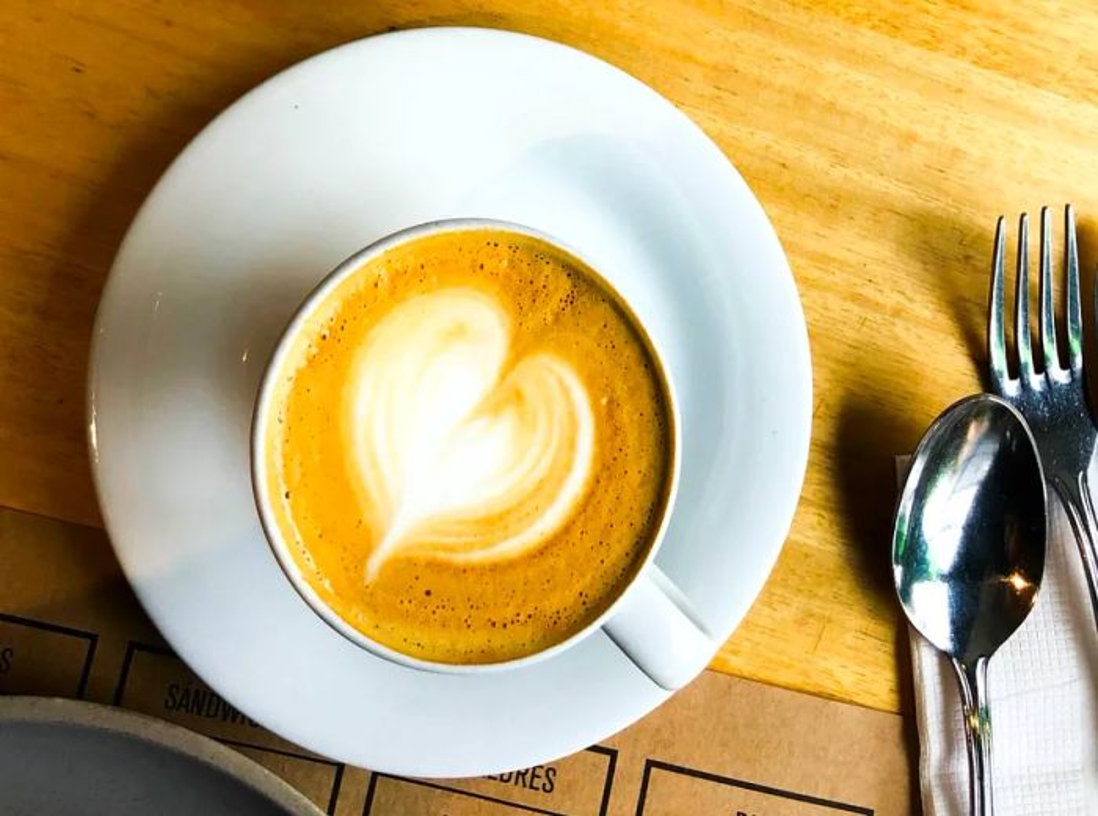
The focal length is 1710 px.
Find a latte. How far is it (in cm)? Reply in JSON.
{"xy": [468, 446], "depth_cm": 34.1}
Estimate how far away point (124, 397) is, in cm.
34.8
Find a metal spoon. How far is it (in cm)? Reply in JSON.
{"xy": [971, 551], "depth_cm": 39.1}
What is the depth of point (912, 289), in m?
0.39
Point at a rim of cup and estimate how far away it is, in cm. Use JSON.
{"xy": [265, 422], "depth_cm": 32.6}
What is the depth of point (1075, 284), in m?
0.39
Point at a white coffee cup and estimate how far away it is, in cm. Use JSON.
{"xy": [632, 609], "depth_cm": 33.1}
